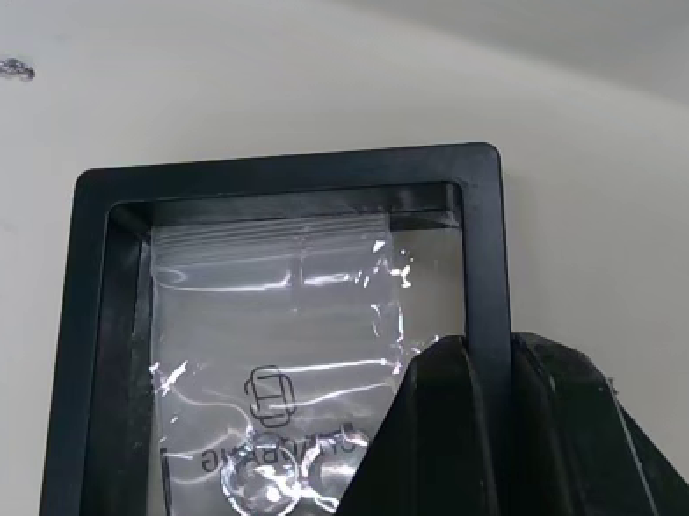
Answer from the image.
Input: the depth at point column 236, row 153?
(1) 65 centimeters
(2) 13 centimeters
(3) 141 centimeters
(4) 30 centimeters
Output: (2) 13 centimeters
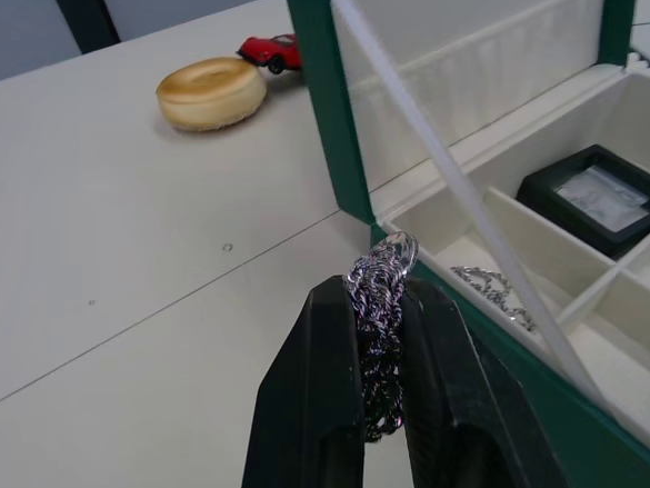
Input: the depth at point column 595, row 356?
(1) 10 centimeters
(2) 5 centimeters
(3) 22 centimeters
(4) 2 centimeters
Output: (3) 22 centimeters
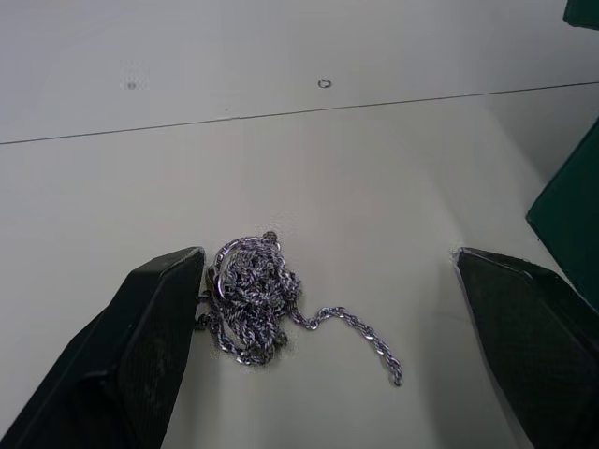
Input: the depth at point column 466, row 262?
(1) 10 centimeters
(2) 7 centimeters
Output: (1) 10 centimeters
